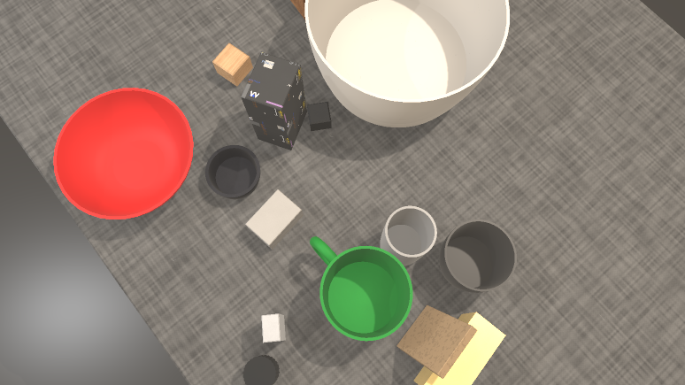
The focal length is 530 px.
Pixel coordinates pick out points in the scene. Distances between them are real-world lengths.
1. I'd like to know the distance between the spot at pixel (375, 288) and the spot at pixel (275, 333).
11.2 centimetres.
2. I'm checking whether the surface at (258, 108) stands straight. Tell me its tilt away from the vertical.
0°.
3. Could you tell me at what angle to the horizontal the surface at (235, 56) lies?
0°.
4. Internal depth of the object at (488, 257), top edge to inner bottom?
5.4 centimetres.
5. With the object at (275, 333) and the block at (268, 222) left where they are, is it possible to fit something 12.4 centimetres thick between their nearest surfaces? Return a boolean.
False
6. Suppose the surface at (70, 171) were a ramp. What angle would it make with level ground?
64°.
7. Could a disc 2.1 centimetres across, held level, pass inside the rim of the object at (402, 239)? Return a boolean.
True
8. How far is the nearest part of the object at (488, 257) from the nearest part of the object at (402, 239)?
1.2 centimetres.
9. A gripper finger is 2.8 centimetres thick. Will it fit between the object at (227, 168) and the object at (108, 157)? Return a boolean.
False
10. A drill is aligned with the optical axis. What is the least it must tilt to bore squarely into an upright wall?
75°.
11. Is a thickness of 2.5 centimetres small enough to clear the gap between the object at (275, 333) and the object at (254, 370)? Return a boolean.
False
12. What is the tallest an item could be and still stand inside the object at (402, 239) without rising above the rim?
7.2 centimetres.
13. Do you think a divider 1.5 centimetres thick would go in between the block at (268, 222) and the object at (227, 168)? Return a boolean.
True
